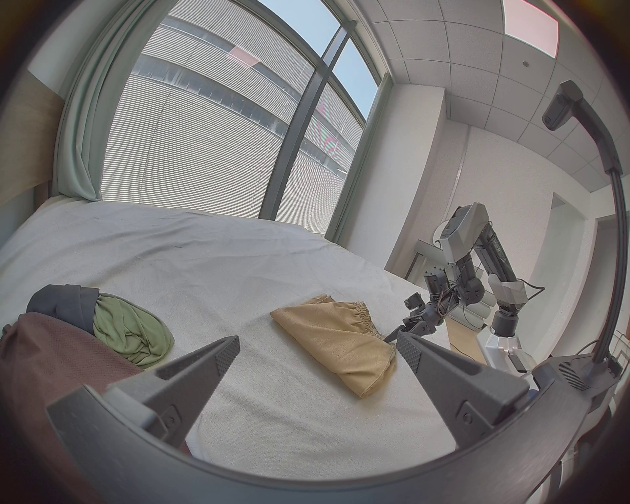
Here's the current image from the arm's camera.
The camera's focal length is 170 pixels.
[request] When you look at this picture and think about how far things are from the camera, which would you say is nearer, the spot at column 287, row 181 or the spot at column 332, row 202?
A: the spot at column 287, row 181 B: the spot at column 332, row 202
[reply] A
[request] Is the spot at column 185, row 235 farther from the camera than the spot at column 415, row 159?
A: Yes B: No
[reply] B
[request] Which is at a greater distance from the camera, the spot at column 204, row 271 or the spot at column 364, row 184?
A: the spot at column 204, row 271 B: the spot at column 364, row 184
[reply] B
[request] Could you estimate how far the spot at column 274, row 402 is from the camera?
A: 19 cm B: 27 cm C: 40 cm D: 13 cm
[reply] A
